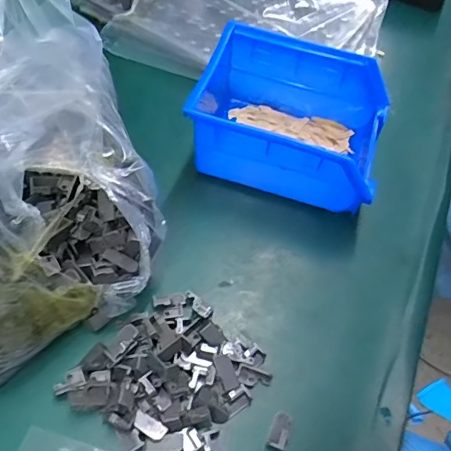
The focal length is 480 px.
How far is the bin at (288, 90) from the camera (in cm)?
36.2
